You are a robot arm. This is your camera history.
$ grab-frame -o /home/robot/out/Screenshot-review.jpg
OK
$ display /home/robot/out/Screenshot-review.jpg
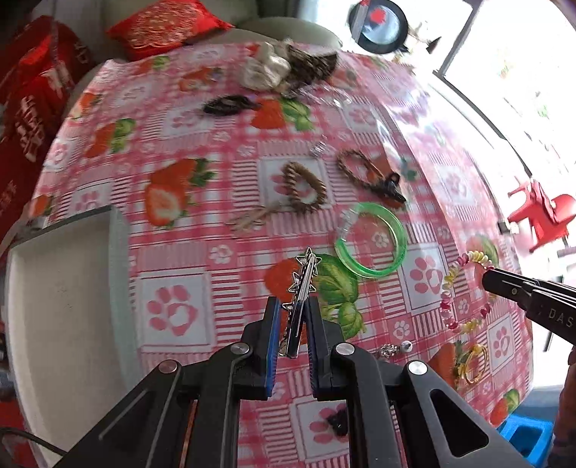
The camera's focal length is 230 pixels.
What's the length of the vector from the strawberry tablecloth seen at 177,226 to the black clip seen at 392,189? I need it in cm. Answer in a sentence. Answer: A straight line from the strawberry tablecloth seen at 177,226 to the black clip seen at 392,189 would be 23.0 centimeters long.
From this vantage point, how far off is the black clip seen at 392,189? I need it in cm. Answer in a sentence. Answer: Along the camera's viewing axis, the black clip seen at 392,189 is 24.2 centimeters out.
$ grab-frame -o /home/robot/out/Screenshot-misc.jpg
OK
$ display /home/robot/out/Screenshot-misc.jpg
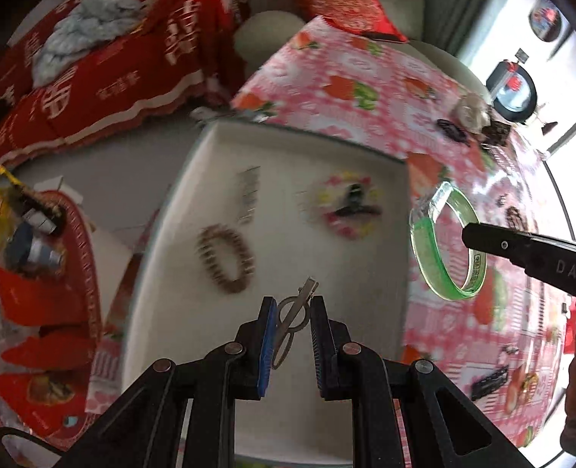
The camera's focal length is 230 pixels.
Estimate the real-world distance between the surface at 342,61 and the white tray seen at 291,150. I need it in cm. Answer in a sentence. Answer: distance from the surface at 342,61 to the white tray seen at 291,150 is roughly 27.4 centimeters
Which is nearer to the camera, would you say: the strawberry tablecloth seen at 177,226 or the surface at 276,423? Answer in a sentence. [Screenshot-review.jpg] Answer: Of the strawberry tablecloth seen at 177,226 and the surface at 276,423, the lower depth value goes to the surface at 276,423.
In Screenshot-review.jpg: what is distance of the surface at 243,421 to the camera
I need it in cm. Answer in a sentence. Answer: The z-distance from the camera to the surface at 243,421 is 14.7 centimeters.
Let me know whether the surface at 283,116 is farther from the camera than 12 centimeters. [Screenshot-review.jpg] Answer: yep
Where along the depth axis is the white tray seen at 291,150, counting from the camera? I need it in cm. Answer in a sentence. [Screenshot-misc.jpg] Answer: The distance from the camera to the white tray seen at 291,150 is 23.8 centimeters.
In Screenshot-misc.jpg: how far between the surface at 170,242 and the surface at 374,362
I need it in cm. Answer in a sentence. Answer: The surface at 170,242 and the surface at 374,362 sit about 19.0 centimeters from each other.
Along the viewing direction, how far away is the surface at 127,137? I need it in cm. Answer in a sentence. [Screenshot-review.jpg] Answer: The surface at 127,137 lies at roughly 25.3 centimeters from the camera.
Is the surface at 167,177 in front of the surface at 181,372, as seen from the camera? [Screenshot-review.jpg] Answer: nope
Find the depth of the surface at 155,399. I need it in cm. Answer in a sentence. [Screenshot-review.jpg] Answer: The camera sees the surface at 155,399 at a depth of 4.6 centimeters.
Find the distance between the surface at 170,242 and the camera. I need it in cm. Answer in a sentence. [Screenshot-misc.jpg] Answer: Looking through the camera, the surface at 170,242 is about 19.3 centimeters away.
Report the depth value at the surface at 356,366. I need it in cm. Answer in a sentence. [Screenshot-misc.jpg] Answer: The camera's distance to the surface at 356,366 comes out to 6.5 centimeters.
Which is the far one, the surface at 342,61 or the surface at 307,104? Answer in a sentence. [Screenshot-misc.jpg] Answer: Between the surface at 307,104 and the surface at 342,61, the one that lies farther from the camera is the surface at 342,61.
